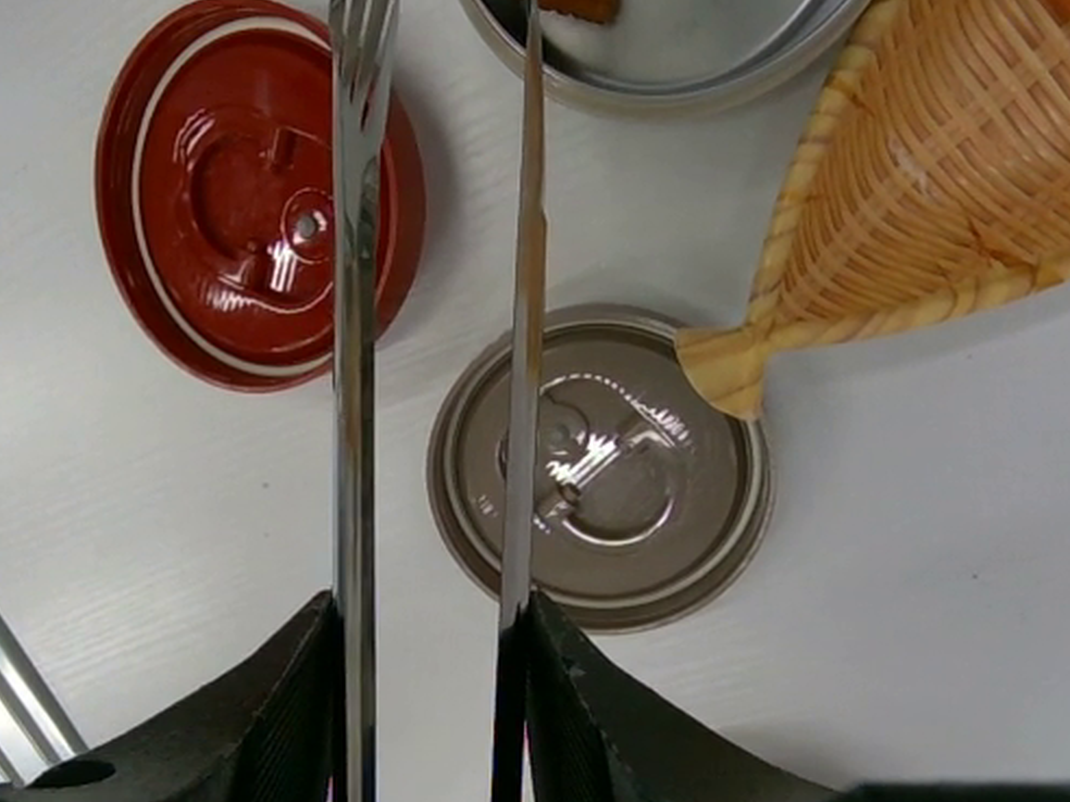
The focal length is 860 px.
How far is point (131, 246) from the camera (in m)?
0.294
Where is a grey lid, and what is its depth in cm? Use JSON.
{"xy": [651, 481], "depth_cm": 29.5}
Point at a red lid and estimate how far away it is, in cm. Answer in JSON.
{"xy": [216, 161], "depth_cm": 27.7}
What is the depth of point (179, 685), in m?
0.384
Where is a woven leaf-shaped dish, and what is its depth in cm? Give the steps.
Pixel: (968, 166)
Edges: (800, 142), (1050, 286)
Size in the image = √((1050 - 800)² + (286 - 142)²) = 289 px
Actual size ≈ 7.7 cm
Distance from the camera = focal length × actual size / size in the image = 860 × 7.7 / 289 = 22.9 cm
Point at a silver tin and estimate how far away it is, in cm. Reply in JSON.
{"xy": [766, 20], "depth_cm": 23.6}
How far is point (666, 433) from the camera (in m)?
0.287
